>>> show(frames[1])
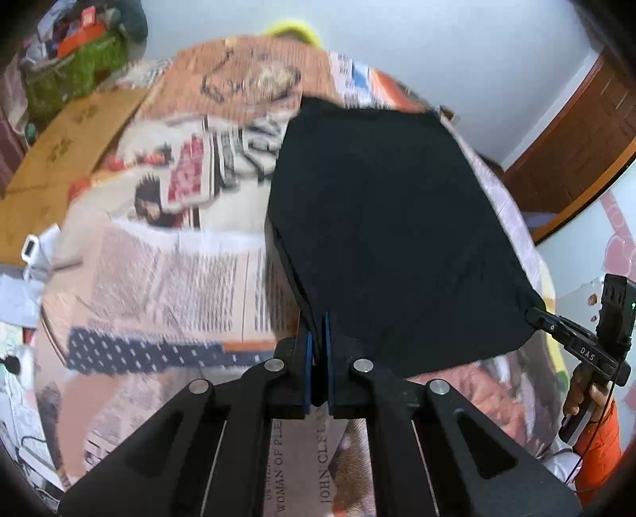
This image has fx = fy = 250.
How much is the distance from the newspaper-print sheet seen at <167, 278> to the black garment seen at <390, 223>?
21.1 centimeters.
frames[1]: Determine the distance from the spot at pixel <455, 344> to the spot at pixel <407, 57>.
157.0 centimeters.
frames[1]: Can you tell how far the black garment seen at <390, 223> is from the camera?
23.1 centimeters.
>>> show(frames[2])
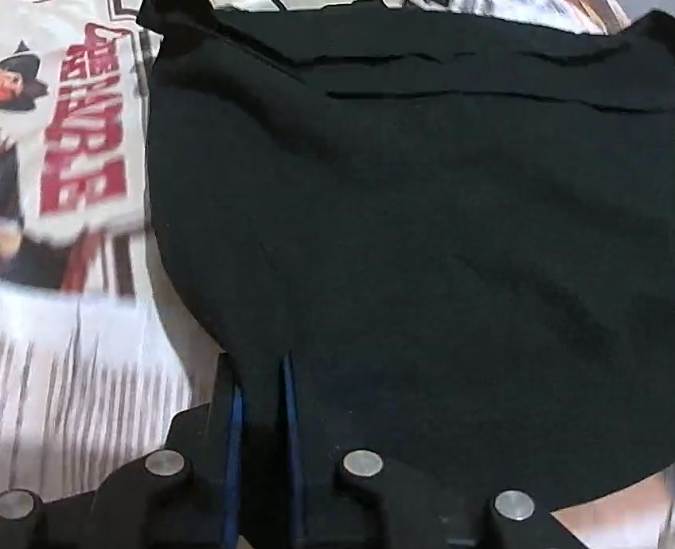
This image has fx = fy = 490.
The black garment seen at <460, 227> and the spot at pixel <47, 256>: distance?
16.0 centimeters.
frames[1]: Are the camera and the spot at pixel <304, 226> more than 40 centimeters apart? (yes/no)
No.
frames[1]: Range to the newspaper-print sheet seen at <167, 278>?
17.8 centimeters.
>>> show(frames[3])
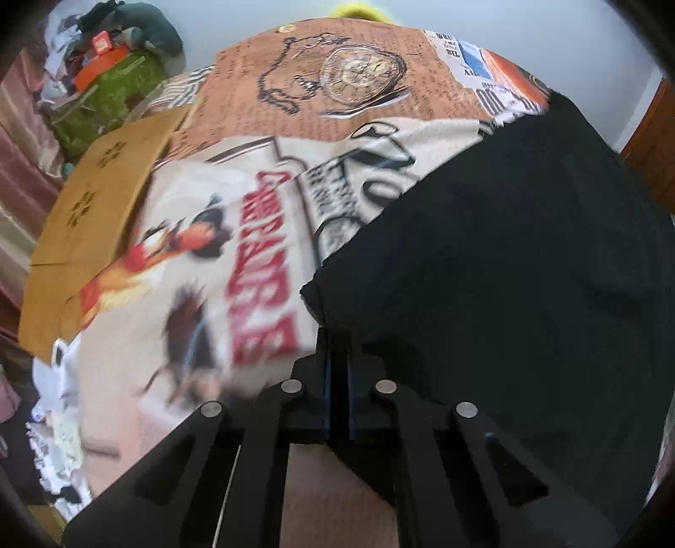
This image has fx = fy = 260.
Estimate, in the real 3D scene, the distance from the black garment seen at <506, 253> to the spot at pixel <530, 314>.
3.4 centimeters.
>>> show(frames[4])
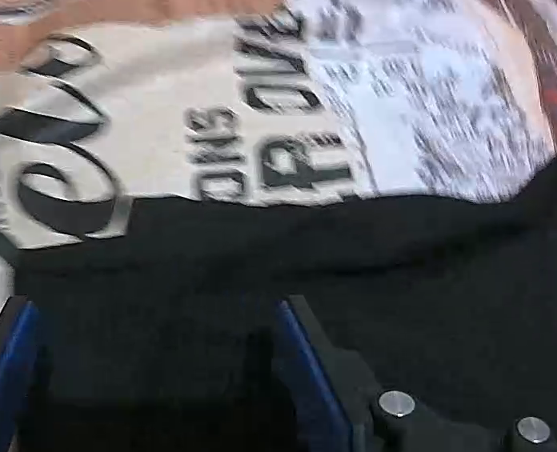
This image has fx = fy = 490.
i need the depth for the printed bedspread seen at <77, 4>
29.1 centimeters.
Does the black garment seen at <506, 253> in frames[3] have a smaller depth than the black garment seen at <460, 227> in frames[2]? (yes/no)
Yes.
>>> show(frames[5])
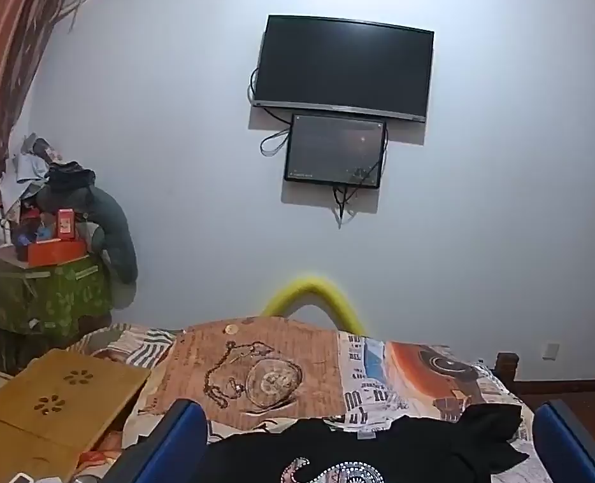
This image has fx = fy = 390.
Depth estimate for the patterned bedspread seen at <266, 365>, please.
83.9 centimeters.
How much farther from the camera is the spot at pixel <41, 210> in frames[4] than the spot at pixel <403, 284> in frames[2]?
2.8 centimeters.
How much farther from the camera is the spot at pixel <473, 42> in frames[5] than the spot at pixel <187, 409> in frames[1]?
146.2 centimeters.
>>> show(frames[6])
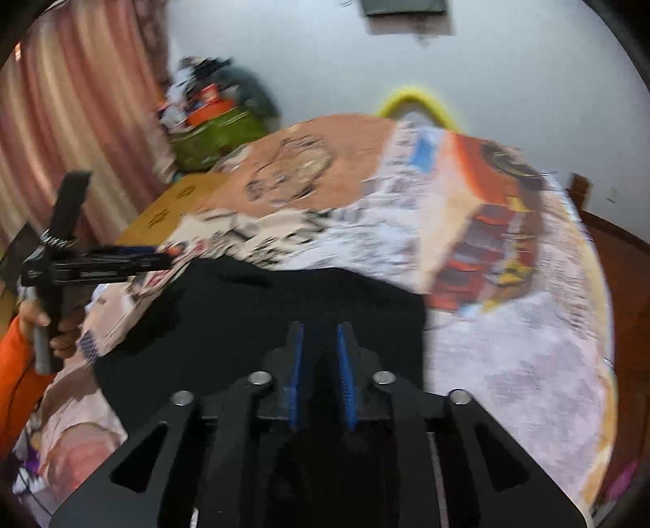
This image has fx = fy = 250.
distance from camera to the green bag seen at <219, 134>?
123.1 centimeters.
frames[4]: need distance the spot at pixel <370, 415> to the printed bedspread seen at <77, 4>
31.7 centimeters.
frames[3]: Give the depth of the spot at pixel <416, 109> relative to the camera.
25.2 centimeters.
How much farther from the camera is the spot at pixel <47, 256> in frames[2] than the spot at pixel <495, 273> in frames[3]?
5.0 centimeters.
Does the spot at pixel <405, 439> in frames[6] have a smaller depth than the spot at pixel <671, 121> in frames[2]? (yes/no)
Yes.
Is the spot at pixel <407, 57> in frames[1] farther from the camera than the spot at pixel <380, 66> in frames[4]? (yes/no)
Yes.
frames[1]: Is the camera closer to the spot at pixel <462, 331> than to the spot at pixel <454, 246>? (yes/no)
Yes.
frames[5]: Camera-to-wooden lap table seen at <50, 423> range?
60.3 centimeters.
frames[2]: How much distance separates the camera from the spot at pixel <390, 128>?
20.1 centimeters.
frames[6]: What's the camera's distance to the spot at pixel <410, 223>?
26.9 centimeters.
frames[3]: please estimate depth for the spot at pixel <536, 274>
10.4 centimeters.
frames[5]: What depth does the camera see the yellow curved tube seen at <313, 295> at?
171.8 centimeters.
